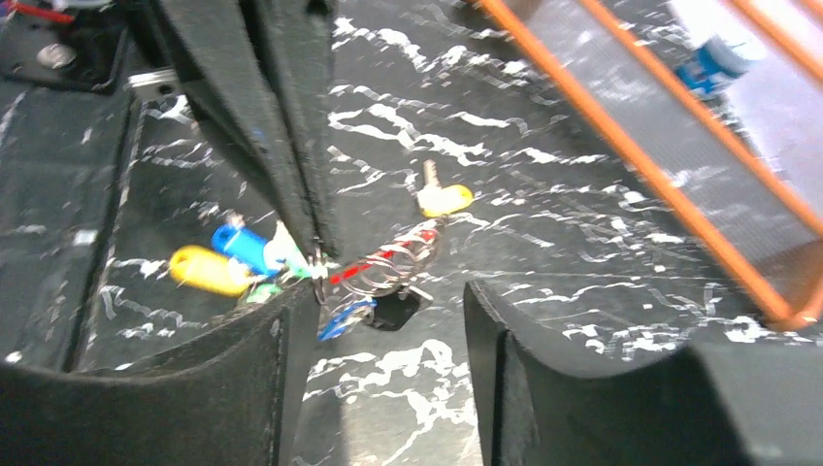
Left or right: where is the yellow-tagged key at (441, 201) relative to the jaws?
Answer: Right.
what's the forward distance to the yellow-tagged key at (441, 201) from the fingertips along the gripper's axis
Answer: ~163 millimetres.
